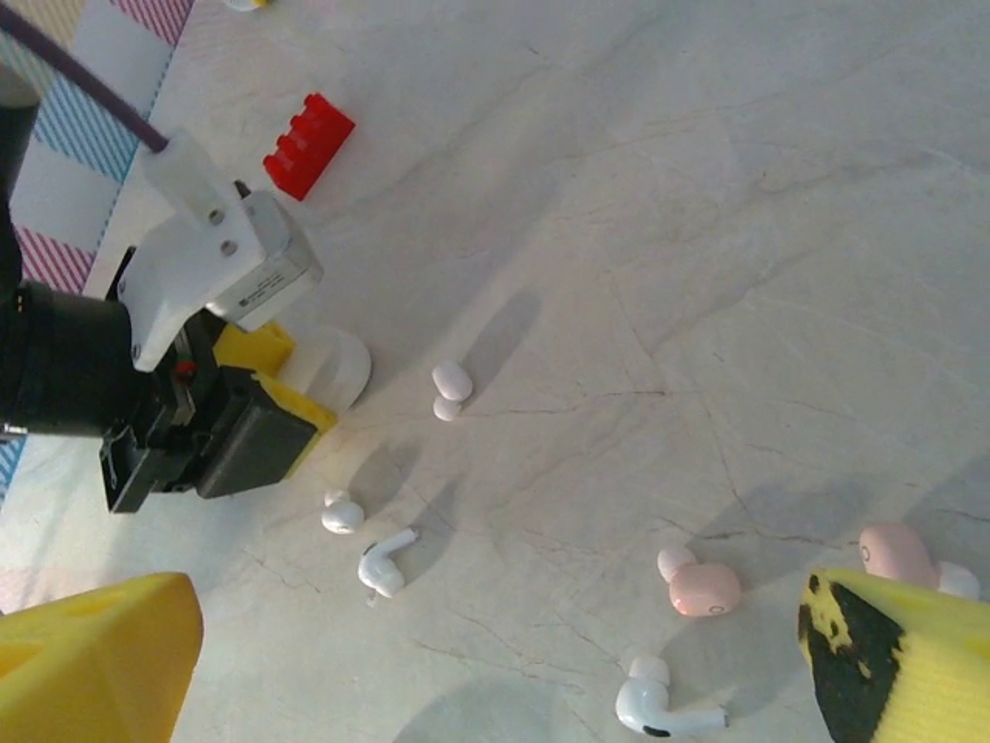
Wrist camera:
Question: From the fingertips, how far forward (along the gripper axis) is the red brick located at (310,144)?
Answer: About 34.7 cm

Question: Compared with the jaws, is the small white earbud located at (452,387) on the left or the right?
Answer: Left

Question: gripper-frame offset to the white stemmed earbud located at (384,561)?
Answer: Left 4.8 cm / down 12.1 cm / forward 13.7 cm

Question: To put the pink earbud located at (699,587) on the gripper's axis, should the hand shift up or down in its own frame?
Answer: Down

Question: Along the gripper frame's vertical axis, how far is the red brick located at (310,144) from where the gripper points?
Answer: Up 3.3 cm

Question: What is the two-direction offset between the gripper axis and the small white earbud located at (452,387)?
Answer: Left 1.8 cm / down 5.4 cm

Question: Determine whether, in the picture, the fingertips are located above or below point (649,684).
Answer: Above

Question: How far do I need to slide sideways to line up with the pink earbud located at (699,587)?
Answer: Right 6.4 cm

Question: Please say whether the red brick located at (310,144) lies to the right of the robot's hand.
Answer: No

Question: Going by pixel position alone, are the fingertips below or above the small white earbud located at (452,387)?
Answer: Below

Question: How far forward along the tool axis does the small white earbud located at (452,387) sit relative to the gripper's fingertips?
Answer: About 17.4 cm

